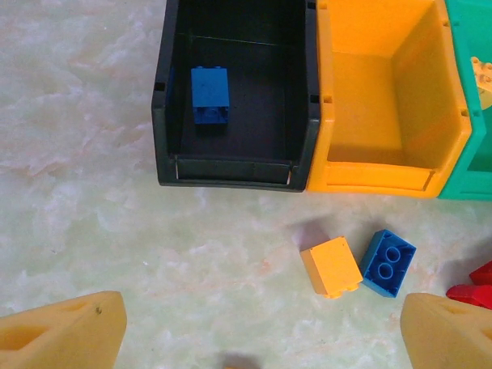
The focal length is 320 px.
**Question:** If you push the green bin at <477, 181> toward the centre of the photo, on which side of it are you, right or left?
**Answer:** right

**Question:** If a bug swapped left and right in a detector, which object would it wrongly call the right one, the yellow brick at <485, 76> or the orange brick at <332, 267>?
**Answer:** the orange brick

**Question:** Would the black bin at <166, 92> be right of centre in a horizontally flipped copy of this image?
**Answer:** yes

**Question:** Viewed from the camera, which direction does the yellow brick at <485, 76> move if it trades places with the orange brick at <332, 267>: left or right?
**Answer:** left

